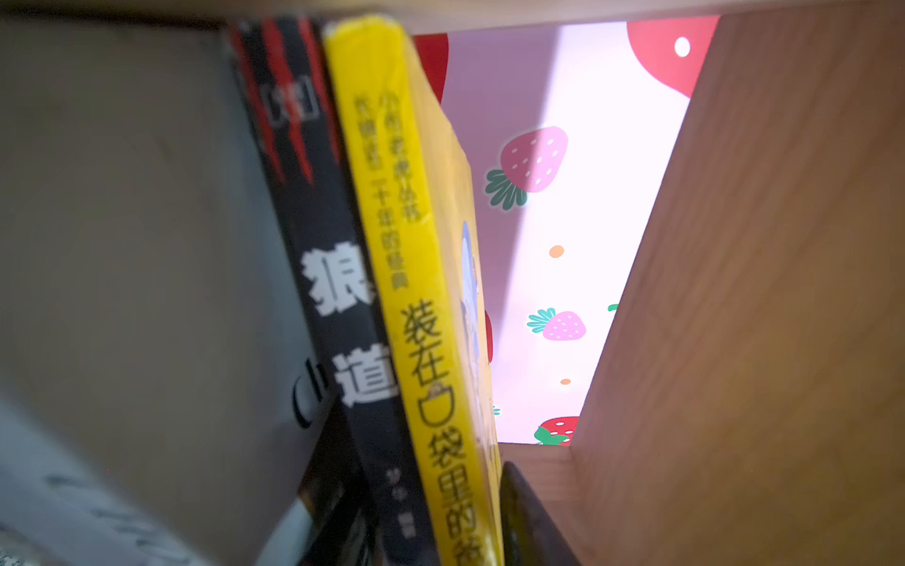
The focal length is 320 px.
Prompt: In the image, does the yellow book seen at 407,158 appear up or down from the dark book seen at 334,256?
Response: Up.

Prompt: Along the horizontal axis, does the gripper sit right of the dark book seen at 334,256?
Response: Yep.

